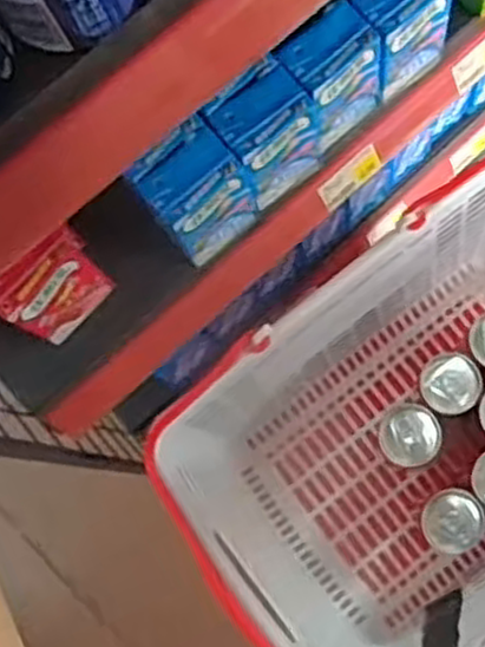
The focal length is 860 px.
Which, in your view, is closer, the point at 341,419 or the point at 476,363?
the point at 476,363

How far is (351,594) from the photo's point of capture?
2.824ft

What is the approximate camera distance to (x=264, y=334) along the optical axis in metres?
0.699

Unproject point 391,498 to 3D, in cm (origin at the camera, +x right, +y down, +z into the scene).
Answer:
(15.5, 18.2, 88.3)

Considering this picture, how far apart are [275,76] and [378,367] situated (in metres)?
0.399

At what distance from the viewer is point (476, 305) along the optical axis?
912 millimetres

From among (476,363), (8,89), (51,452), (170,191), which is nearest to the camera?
(8,89)

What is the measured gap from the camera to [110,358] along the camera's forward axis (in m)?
0.706

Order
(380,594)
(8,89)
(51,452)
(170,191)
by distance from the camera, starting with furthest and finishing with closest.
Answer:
(380,594) → (51,452) → (170,191) → (8,89)

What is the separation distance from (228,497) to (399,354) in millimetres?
233

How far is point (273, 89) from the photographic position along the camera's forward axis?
0.601 meters

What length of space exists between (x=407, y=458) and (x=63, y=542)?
2.579ft

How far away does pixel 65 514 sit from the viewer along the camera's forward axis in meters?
1.387

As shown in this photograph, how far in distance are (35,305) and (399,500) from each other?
0.451 meters

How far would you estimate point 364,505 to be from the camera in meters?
0.886

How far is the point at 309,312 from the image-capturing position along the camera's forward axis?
0.721m

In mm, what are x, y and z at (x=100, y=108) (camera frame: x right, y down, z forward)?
(-60, -94, 387)

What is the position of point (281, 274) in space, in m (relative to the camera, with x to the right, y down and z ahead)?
(0.046, -0.054, 0.967)

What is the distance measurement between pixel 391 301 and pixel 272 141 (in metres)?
0.297

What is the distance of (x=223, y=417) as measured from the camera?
78.0cm

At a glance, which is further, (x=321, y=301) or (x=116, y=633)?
(x=116, y=633)

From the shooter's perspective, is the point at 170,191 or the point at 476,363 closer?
the point at 170,191

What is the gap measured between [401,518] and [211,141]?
46.7 cm
